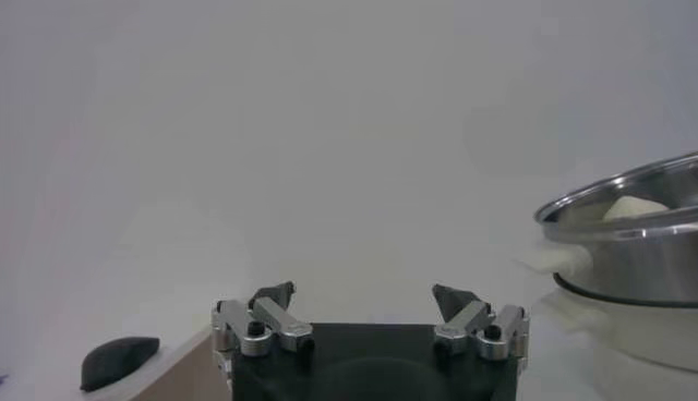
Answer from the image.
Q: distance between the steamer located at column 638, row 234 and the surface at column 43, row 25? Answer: 0.903 meters
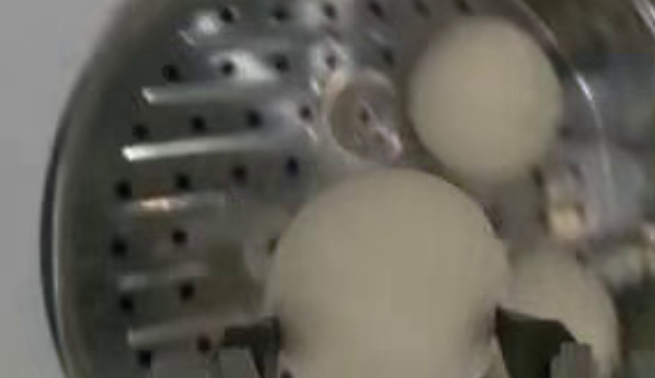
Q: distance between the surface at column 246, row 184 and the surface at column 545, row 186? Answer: 0.159 meters
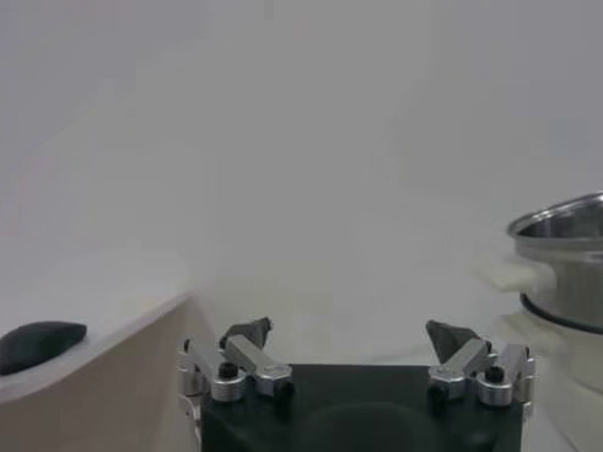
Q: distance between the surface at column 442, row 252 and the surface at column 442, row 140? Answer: 0.180 meters
